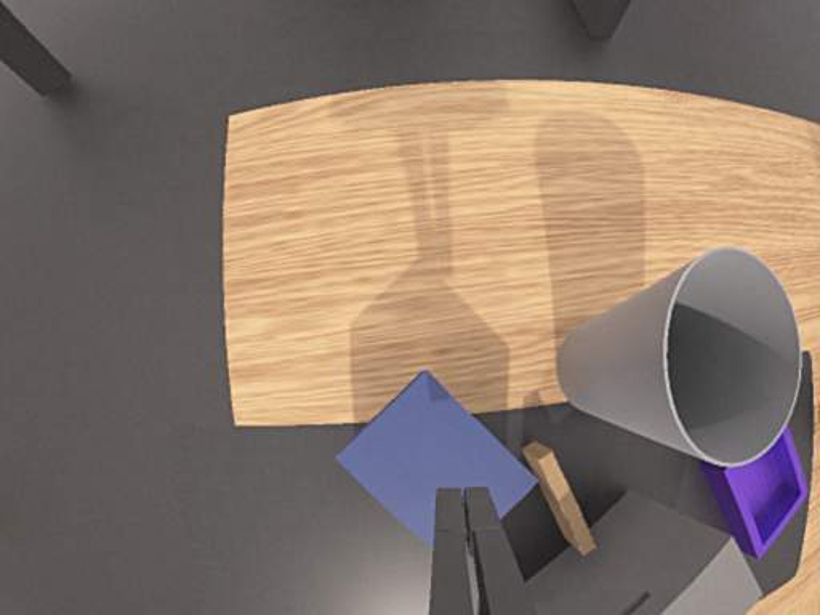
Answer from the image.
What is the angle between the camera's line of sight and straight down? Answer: About 9 deg.
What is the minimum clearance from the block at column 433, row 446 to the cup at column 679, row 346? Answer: About 4 cm.
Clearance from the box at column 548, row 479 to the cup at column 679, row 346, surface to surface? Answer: About 3 cm.
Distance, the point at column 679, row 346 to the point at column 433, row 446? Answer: About 13 cm.
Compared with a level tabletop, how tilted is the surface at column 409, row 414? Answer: About 0 deg.
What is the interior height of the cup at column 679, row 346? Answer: About 11 cm.
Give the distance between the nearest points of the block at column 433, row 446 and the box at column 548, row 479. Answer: About 1 cm.
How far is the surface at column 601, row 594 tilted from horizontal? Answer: About 90 deg.
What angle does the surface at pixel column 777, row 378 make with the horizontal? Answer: About 85 deg.
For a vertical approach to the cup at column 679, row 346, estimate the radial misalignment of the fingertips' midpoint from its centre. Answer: About 10 cm.
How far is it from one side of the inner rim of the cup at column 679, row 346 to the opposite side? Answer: About 7 cm.
